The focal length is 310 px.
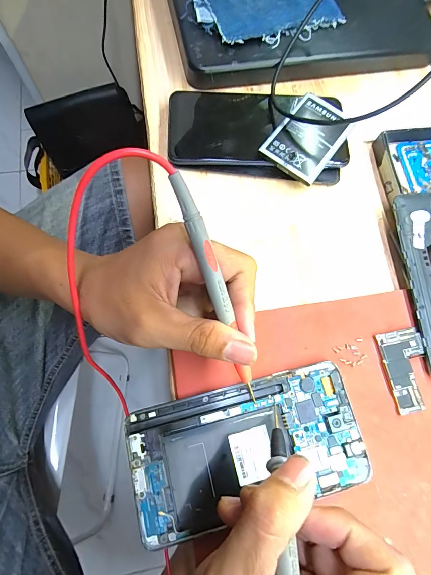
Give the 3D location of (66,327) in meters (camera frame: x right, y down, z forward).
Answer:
(-0.178, 0.048, 0.368)

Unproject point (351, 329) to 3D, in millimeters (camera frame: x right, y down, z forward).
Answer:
(101, 31, 229)

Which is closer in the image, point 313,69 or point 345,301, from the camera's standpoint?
point 345,301

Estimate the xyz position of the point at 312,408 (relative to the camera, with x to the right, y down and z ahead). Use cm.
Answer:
(6.5, 8.1, 20.6)

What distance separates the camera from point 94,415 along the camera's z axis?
2.928ft

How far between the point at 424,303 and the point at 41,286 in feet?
0.902

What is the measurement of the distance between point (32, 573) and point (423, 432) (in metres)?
0.426

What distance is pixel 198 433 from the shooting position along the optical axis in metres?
0.200

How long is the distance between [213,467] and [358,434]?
0.098 metres

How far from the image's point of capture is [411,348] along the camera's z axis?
0.224 m

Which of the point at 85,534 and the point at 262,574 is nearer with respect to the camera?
the point at 262,574

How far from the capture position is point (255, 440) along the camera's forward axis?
202 mm

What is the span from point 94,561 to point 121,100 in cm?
114.9

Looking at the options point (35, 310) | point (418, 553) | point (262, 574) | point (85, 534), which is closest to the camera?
point (262, 574)

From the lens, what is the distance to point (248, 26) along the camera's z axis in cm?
28.0

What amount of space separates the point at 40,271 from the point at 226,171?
0.165 meters

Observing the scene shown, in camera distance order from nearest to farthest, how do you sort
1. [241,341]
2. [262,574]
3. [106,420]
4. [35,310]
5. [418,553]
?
[262,574]
[241,341]
[418,553]
[35,310]
[106,420]

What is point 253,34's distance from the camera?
0.905 ft

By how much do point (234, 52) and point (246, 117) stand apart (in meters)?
0.180

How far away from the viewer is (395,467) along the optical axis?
0.207m

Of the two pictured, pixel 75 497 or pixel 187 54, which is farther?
pixel 75 497

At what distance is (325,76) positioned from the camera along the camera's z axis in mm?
305

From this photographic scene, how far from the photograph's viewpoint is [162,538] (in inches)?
7.15
